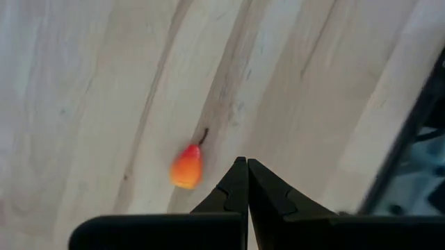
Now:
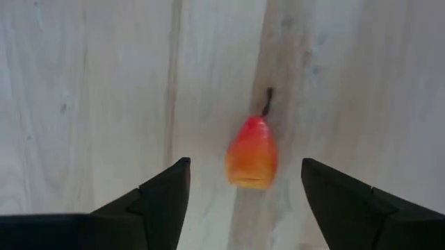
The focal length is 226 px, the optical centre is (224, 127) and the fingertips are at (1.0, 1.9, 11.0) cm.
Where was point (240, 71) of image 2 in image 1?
[191, 114]
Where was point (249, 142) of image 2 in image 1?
[187, 159]
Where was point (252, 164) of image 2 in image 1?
[186, 173]
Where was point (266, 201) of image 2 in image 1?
[192, 199]
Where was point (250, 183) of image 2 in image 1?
[183, 184]
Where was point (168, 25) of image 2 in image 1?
[152, 77]
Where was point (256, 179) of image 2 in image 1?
[187, 182]
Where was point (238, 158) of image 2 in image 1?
[178, 168]
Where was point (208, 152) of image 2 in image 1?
[160, 161]
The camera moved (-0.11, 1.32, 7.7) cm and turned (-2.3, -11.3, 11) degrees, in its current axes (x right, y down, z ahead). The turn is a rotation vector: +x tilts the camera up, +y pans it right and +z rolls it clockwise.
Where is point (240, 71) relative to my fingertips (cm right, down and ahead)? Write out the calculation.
Match in image 1: (191, 114)
Lens distortion: small
Without the rotation = (191, 114) rotated by (2.3, 11.3, -11) degrees = (233, 107)
Parallax in y = 107 − 71 = 36 px
Pixels from centre = 107 − 127 = -20 px
Depth = (focal length × move down − pixels from centre × move ahead) / parallax = (226 × 1.32 − (-20) × 7.7) / 36 = (298.32 − (-154)) / 36 = 452.32 / 36 = 12.6 cm
Right of the camera = (x − centre x) × depth / focal length = (240 − 224) × 12.6 / 226 = 0.9 cm
Down from the camera = (y − centre y) × depth / focal length = (71 − 127) × 12.6 / 226 = -3.1 cm
From the fingertips = (right, down, depth) − fingertips = (0.9, -3.1, 12.6) − (1.0, 1.9, 11.0) = (-0.1, -5.0, 1.6) cm
Between the fingers? no
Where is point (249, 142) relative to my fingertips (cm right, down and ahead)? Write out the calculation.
Match in image 1: (187, 159)
Lens distortion: small
Without the rotation = (187, 159) rotated by (2.3, 11.3, -11) degrees = (238, 152)
Parallax in x = 238 − 249 = -11 px
Pixels from centre = 238 − 224 = 14 px
Depth = (focal length × move right − pixels from centre × move ahead) / parallax = (226 × (-0.11) − 14 × 7.7) / (-11) = (-24.86 − 107.8) / (-11) = -132.66 / (-11) = 12.1 cm
Right of the camera = (x − centre x) × depth / focal length = (249 − 224) × 12.1 / 226 = 1.3 cm
Down from the camera = (y − centre y) × depth / focal length = (142 − 127) × 12.1 / 226 = 0.8 cm
From the fingertips = (right, down, depth) − fingertips = (1.3, 0.8, 12.1) − (1.0, 1.9, 11.0) = (0.3, -1.1, 1.1) cm
Between the fingers? maybe
